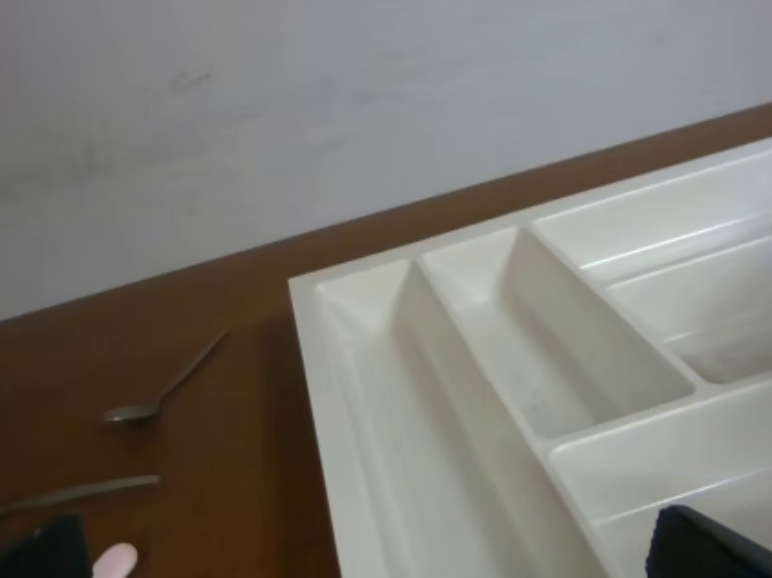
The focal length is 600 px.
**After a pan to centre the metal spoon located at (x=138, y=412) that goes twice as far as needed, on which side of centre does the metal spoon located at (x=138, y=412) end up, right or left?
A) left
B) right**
B)

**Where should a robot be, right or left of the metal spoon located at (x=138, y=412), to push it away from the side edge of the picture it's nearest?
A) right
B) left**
B)

